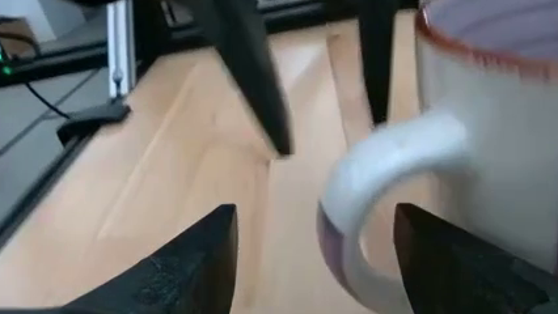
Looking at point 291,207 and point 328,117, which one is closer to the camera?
point 291,207

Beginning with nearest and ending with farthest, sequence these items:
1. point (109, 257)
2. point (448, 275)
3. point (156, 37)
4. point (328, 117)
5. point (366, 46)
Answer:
1. point (448, 275)
2. point (366, 46)
3. point (109, 257)
4. point (328, 117)
5. point (156, 37)

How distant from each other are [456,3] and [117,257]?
0.591ft

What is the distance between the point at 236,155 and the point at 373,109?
0.149 meters

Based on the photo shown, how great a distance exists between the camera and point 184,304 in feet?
0.209

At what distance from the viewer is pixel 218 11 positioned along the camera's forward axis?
0.127 m

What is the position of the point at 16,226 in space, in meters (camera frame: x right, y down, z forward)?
(-0.152, 0.041, 0.247)

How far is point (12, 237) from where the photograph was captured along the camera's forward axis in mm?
238

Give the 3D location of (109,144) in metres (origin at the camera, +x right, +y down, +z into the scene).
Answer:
(-0.127, -0.010, 0.318)

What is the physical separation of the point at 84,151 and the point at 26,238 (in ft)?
0.316

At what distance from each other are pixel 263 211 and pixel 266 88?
0.097 metres

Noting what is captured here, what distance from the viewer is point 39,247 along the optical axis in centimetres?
22.4

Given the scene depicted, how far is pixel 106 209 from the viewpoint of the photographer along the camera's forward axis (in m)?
0.242

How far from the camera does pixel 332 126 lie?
0.276 meters

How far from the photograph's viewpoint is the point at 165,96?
0.384 m

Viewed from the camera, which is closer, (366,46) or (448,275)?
(448,275)

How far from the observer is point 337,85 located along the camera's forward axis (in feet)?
1.081

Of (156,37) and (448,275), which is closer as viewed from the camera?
(448,275)

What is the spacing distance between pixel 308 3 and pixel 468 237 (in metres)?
0.444

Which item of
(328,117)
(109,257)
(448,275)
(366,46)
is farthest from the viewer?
(328,117)

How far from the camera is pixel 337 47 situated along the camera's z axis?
1.326ft

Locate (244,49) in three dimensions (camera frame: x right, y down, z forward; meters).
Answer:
(-0.011, -0.033, 0.129)

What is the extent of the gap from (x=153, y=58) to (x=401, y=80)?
0.299m
